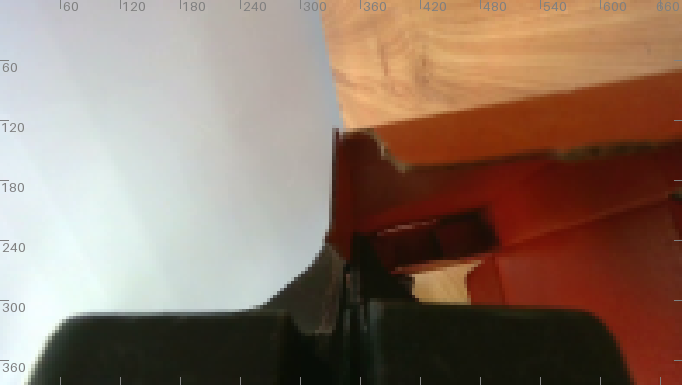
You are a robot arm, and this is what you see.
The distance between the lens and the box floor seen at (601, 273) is 12.1 cm.
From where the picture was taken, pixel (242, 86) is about 66.8 cm away.
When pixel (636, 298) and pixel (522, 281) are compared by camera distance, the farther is pixel (522, 281).
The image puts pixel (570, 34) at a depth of 11.9 cm.
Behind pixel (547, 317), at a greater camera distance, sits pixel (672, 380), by 6.8 cm.
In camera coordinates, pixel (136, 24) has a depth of 61.2 cm.
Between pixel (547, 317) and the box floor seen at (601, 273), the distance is 11.1 cm.
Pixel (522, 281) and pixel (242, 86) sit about 60.4 cm from each other.
